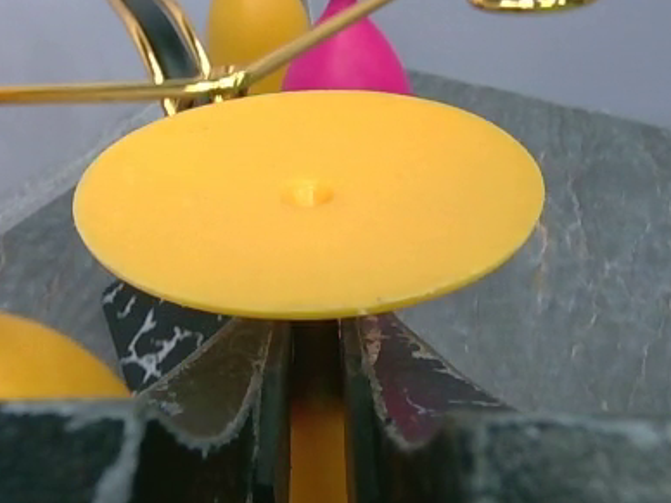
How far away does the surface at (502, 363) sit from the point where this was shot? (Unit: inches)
approximately 17 in
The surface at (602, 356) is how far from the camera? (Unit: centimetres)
approximately 43 cm
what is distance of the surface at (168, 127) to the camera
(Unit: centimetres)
approximately 13 cm
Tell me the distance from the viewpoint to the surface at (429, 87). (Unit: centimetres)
approximately 71 cm
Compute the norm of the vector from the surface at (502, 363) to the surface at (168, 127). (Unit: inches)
approximately 14 in
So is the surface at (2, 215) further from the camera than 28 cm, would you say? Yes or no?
yes
